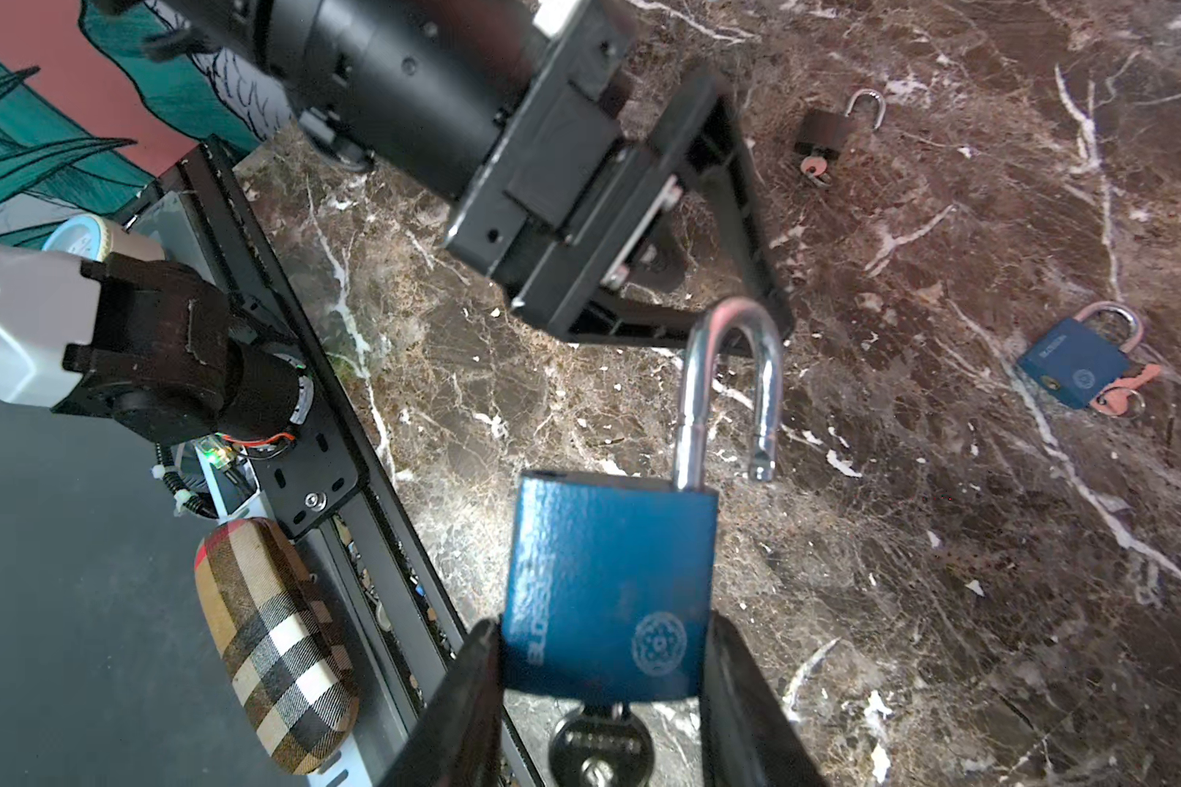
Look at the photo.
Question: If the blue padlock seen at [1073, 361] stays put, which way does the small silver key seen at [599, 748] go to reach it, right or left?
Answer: right

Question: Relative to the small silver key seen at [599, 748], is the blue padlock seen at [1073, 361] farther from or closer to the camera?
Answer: farther

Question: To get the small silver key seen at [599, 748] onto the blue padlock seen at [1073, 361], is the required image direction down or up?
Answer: up

